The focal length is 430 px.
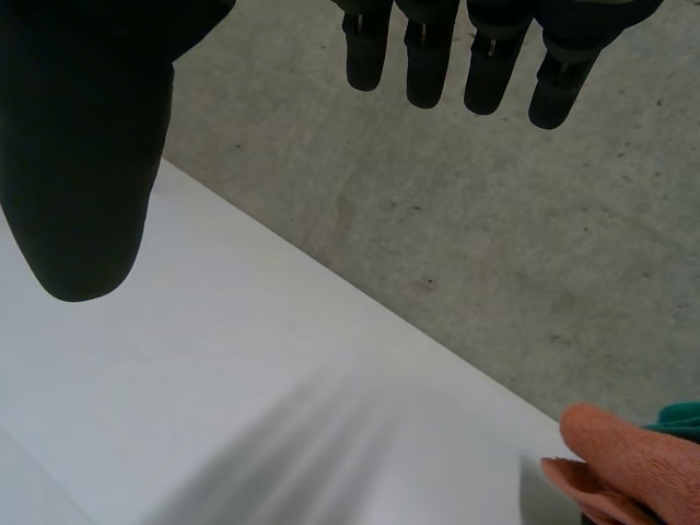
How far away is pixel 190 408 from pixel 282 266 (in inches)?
13.96

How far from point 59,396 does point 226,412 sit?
10.9 cm

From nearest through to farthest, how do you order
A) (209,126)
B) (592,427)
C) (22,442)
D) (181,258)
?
(22,442)
(592,427)
(181,258)
(209,126)

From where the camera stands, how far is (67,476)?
228 millimetres

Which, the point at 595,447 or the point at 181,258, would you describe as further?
the point at 181,258

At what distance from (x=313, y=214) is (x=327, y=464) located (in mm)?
487

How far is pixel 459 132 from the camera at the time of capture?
649 millimetres

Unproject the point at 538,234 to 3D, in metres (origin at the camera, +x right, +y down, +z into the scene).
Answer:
(0.280, -0.035, 0.625)

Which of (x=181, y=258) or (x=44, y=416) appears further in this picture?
(x=181, y=258)

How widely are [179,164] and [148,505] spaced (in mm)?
717

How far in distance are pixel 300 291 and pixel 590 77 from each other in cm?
49.1

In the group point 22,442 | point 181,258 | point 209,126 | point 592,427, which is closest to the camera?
point 22,442

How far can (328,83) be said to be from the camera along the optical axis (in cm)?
71.4

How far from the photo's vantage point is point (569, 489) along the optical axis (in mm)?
317

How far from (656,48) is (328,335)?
1.828 ft

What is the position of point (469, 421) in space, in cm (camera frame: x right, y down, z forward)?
(14.2, 18.7, 49.4)

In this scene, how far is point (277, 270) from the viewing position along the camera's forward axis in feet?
2.034

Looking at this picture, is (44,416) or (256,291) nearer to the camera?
(44,416)

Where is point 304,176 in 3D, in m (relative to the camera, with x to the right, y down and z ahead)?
(-0.072, -0.142, 0.748)

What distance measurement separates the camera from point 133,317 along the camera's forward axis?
36.8cm

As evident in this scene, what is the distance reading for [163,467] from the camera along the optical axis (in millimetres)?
257

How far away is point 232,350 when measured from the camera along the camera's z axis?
392mm

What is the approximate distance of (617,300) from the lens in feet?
1.964
